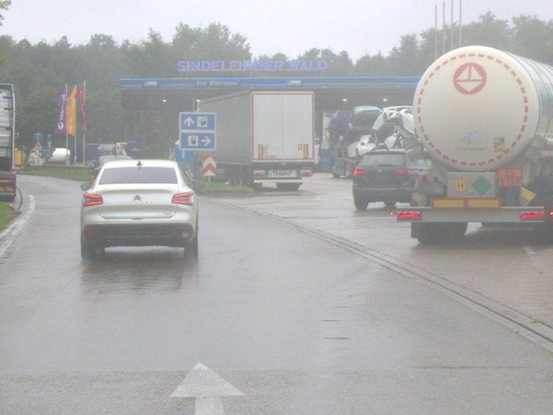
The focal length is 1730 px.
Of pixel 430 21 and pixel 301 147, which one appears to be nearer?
pixel 430 21

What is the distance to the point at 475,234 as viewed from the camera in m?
27.9

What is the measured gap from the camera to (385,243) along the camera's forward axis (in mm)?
28382

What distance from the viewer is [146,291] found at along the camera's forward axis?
25.0m

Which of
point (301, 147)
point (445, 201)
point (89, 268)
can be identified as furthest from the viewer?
point (301, 147)

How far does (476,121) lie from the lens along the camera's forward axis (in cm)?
2802

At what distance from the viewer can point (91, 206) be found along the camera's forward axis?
25002mm

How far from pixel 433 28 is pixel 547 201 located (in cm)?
336

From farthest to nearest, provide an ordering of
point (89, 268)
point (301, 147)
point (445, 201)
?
point (301, 147), point (445, 201), point (89, 268)

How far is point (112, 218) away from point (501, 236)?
21.8 ft

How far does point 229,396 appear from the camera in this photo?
448 inches

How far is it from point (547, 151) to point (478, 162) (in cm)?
114

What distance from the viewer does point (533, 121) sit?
91.7 feet

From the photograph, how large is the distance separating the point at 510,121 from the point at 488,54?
1.18m

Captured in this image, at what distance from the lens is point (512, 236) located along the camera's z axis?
91.4 ft

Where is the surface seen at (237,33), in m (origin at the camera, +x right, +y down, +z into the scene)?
(-1.59, -7.06, 70.68)

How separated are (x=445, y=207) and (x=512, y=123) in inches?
67.6

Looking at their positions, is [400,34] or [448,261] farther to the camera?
[400,34]

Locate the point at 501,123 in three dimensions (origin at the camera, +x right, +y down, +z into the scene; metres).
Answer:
(3.63, -1.34, 27.91)

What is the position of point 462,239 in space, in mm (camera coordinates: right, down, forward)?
(2989, 502, 27897)

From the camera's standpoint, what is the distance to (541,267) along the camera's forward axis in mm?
23461

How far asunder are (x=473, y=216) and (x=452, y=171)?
0.93 m

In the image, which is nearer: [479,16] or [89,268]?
[89,268]
